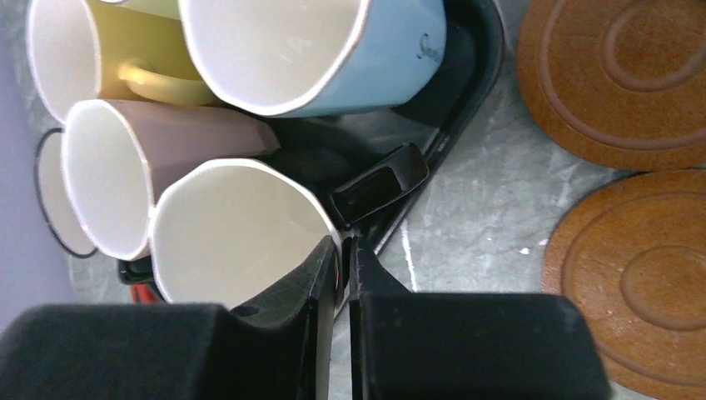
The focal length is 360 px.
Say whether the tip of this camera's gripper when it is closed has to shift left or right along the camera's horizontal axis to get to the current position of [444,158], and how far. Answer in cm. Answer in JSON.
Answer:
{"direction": "right", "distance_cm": 5.5}

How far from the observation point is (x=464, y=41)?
0.634 feet

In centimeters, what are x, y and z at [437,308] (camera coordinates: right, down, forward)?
(0.7, 1.0, 3.3)

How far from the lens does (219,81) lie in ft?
0.44

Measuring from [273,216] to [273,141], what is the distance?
0.296 ft

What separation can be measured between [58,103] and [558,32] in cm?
28.7

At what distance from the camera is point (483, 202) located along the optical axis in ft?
0.67

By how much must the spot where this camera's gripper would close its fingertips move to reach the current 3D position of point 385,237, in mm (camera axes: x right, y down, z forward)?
(22, 6, 81)

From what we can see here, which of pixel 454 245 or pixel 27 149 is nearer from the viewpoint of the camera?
pixel 454 245

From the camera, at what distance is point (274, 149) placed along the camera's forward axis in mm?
259

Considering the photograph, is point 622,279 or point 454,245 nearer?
point 622,279

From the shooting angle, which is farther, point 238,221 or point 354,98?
point 238,221

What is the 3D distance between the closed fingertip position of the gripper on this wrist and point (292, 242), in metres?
0.05

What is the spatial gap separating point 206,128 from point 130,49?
0.188ft

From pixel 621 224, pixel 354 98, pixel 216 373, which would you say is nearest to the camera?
pixel 216 373

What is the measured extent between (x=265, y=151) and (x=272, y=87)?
0.12 meters

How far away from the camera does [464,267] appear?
8.54 inches

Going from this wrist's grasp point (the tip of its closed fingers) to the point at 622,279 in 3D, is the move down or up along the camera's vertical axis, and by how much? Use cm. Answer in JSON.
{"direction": "down", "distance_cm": 2.1}

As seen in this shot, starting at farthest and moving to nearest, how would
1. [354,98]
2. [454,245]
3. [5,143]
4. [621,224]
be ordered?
[5,143]
[454,245]
[621,224]
[354,98]

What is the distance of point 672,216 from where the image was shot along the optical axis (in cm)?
15.7

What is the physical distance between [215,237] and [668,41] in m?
0.21

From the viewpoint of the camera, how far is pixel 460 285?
8.66 inches

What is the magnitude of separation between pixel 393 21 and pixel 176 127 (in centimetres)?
13.0

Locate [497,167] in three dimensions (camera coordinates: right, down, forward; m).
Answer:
(0.076, -0.017, 0.198)

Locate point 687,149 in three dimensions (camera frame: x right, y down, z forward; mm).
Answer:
(138, -20, 150)

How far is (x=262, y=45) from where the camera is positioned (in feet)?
0.46

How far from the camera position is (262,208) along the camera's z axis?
182mm
